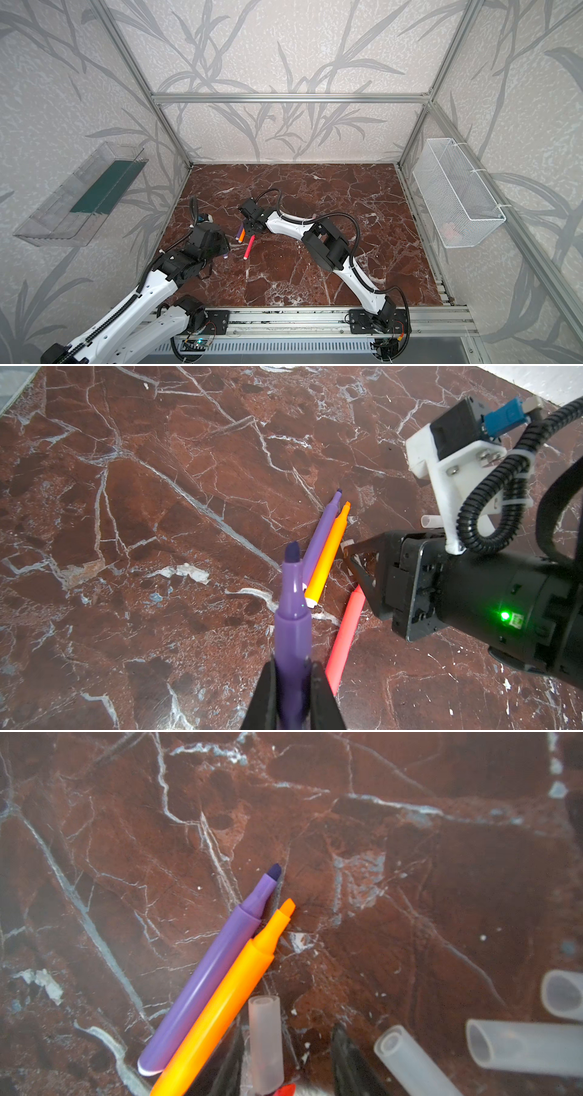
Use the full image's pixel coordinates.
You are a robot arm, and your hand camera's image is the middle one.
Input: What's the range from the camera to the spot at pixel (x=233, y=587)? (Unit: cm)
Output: 22.0 cm
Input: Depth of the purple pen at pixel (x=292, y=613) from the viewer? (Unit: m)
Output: 0.079 m
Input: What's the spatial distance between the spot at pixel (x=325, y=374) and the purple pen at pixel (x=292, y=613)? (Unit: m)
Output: 0.356 m
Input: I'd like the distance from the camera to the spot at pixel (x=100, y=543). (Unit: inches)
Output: 8.2 in
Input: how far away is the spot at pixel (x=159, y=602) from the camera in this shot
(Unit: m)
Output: 0.204 m
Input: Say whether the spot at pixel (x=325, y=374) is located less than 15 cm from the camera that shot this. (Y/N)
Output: N
